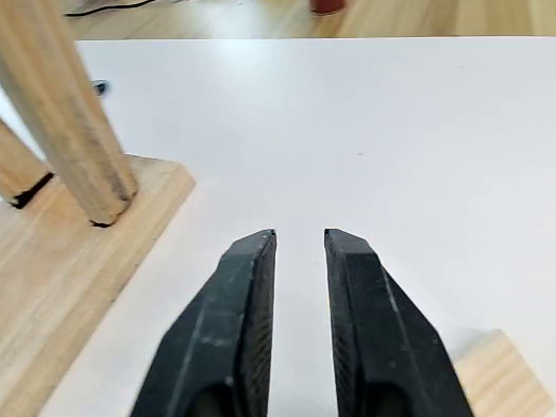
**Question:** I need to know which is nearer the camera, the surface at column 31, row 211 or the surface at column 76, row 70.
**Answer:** The nearer one is the surface at column 76, row 70.

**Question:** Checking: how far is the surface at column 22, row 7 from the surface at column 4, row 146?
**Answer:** Close to 15.2 cm.

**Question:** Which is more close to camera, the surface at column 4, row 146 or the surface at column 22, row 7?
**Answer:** The surface at column 22, row 7, by the look of it.

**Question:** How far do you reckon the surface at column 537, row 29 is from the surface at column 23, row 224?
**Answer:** Straight line: 52.6 cm.

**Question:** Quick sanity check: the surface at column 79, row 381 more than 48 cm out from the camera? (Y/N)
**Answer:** N.

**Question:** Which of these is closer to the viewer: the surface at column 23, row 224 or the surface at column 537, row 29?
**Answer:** Pretty sure it's the surface at column 23, row 224.

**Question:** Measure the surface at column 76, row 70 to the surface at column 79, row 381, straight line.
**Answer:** Estimated: 17.2 cm.

